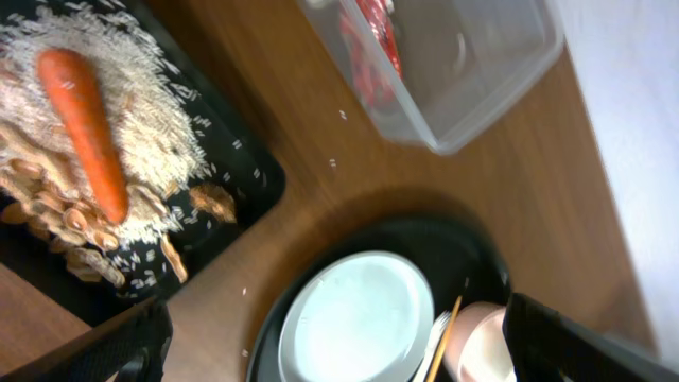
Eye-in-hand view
In gripper terms, how much left/right and up/down until the tool tip points at the carrot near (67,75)?
=> 18.8 cm left, then 4.0 cm up
How far must the jaws travel forward to reach the level of the carrot?
=> Roughly 17.5 cm
